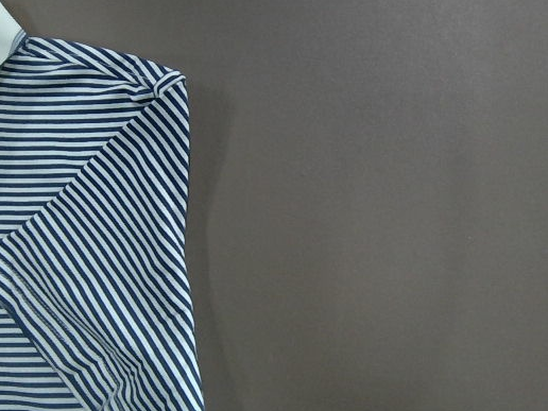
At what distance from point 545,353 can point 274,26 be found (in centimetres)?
25.9

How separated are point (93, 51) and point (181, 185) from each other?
108 mm

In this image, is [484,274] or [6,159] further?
[6,159]

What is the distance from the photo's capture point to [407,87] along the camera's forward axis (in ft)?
0.993

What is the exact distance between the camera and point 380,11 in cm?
30.8

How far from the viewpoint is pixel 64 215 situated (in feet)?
1.086

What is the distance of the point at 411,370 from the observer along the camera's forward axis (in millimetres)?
291

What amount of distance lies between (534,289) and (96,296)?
0.267m

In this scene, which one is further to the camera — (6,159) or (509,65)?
(6,159)

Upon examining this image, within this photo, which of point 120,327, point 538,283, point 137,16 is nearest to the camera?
point 538,283

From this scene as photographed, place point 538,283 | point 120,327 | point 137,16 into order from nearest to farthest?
point 538,283 < point 120,327 < point 137,16

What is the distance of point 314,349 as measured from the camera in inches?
11.84

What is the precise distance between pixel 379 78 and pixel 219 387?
21.8cm

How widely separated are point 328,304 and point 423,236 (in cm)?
7.1

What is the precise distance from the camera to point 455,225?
29.3 cm

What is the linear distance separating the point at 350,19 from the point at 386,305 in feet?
0.591

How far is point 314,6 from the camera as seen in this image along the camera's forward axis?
31.5 cm

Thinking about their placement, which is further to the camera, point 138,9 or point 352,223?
point 138,9

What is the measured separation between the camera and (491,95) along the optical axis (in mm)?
295

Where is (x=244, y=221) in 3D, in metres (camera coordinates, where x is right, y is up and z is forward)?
(-0.019, -0.010, 0.314)

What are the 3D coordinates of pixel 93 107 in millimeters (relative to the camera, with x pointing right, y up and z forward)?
(-119, 65, 330)

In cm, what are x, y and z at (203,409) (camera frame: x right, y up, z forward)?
(-4.2, -12.3, 29.6)

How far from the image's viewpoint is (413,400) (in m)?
0.290
